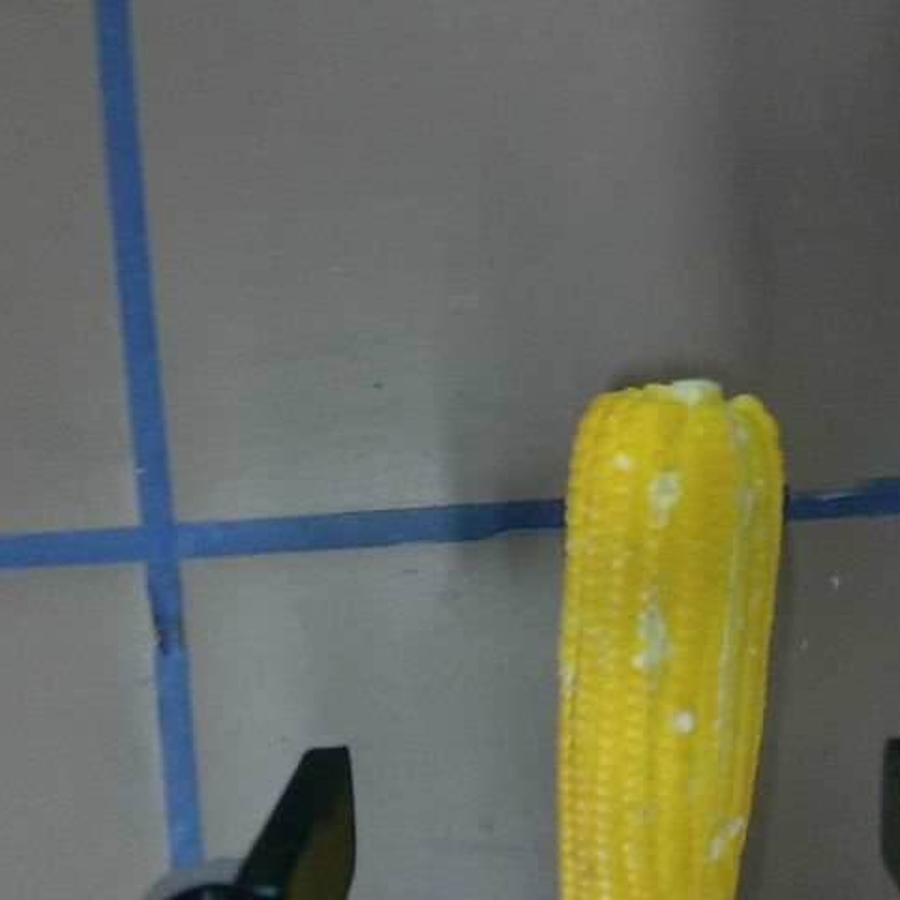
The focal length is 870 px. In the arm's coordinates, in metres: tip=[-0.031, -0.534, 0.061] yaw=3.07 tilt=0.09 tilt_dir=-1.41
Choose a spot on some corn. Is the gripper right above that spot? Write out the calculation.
Corn: pixel (677, 469)
Where the gripper would land: (603, 702)
Error right in the image: about 0.017 m
Error up in the image: about 0.052 m
Image right, in the arm's axes = (cos(yaw), sin(yaw)) = (cos(3.07), sin(3.07)) = (-0.997, 0.072)
Image up, in the arm's axes = (-sin(yaw), cos(yaw)) = (-0.072, -0.997)
Move = error right * image right + error up * image up = 0.017 * (-0.997, 0.072) + 0.052 * (-0.072, -0.997) = (-0.021, -0.051) m
Target = tip + move = (-0.031, -0.534) + (-0.021, -0.051) = (-0.052, -0.585) m
Length of the move = sqrt((-0.021)^2 + (-0.051)^2) = 0.055 m
Lined up (within 0.02 m)? 0.055 >= 0.02, so no
